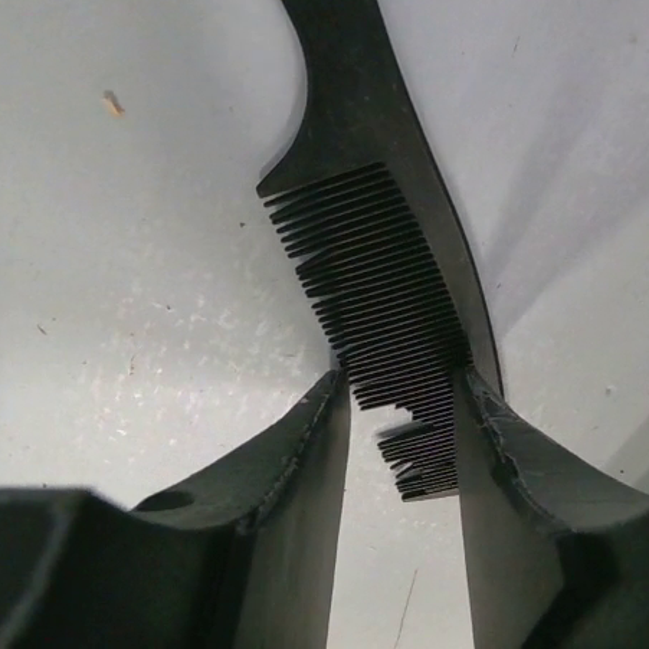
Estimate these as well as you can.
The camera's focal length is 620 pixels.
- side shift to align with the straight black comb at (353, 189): Left 8 millimeters.
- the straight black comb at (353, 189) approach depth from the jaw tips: 11 millimeters.
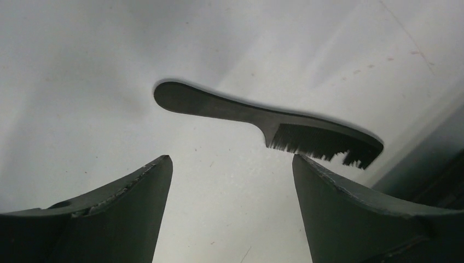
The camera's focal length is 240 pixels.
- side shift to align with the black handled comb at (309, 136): Right 66 millimeters.
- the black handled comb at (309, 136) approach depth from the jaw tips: 42 millimeters.
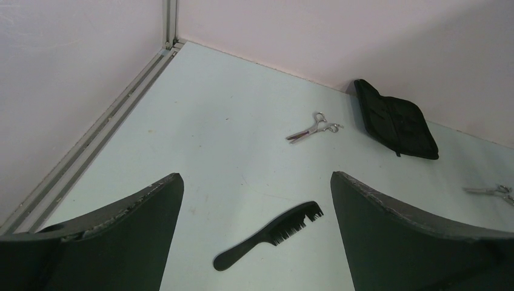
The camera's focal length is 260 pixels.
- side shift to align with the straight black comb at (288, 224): Right 49 millimeters.
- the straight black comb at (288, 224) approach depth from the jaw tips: 92 millimeters.
